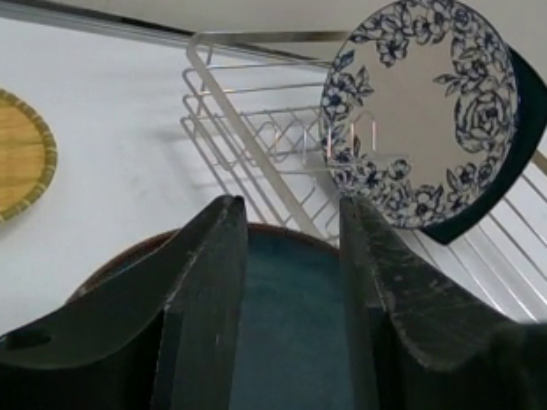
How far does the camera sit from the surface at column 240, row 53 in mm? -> 816 mm
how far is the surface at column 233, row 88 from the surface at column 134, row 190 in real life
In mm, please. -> 210 mm
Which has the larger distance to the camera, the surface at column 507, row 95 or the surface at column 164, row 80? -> The surface at column 164, row 80
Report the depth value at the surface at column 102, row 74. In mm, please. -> 698 mm
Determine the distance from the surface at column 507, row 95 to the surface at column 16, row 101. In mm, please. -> 419 mm
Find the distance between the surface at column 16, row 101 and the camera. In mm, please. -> 601 mm
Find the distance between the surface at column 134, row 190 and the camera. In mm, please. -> 604 mm
